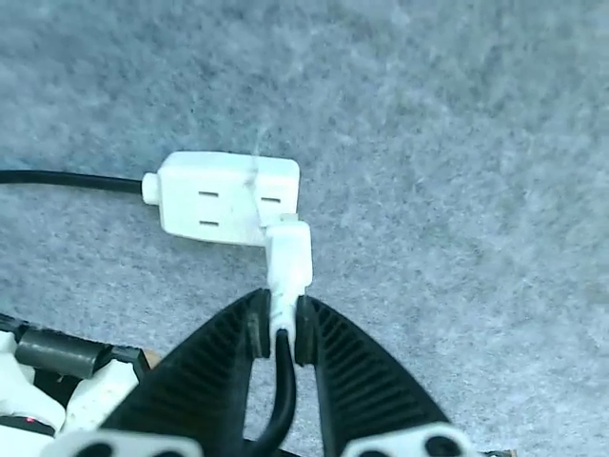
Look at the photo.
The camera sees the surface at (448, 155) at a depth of 16.0 cm.
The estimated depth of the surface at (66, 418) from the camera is 20.2 cm.
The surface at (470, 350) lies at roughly 21.2 cm from the camera.
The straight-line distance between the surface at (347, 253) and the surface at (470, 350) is 8.6 cm.
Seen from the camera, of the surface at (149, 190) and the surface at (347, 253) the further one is the surface at (347, 253).
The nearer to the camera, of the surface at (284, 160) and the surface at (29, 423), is the surface at (284, 160).
